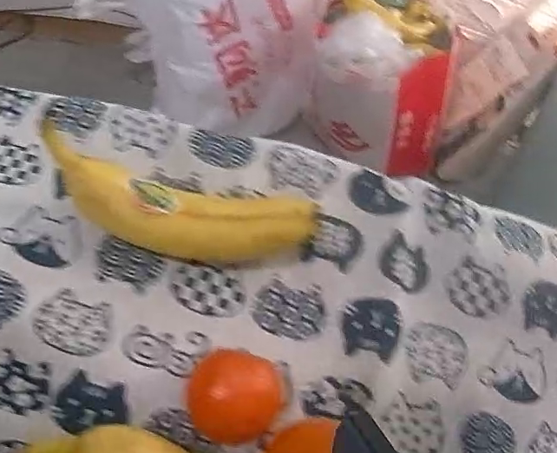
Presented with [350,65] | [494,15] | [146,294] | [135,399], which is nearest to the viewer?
[135,399]

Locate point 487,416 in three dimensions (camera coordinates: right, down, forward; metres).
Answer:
(0.130, 0.107, 0.289)

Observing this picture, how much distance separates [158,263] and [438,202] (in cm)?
17.8

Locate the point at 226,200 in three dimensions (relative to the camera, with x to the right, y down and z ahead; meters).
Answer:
(-0.028, -0.014, 0.290)

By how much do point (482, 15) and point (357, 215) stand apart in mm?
603

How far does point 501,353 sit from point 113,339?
0.23m

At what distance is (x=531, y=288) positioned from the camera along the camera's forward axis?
12.27 inches

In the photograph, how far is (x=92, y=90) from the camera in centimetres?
86.1

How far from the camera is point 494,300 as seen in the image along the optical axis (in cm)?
31.1

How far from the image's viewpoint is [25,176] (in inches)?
12.20

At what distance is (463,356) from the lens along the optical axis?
307mm

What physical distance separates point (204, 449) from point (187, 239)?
0.11 metres

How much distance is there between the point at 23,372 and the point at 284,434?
144 mm

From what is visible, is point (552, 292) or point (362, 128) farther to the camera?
point (362, 128)

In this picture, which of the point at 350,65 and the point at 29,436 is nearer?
the point at 29,436

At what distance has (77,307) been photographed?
11.09 inches

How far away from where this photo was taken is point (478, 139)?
0.77m

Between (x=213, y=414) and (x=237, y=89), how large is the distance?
56.8 centimetres

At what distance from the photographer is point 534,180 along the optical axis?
74.5 cm

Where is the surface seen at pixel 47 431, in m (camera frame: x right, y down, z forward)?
(-0.118, 0.107, 0.245)

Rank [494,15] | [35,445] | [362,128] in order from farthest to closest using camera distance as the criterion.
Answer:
1. [494,15]
2. [362,128]
3. [35,445]

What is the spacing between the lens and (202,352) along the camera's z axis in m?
0.29

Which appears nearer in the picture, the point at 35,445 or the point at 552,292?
the point at 35,445
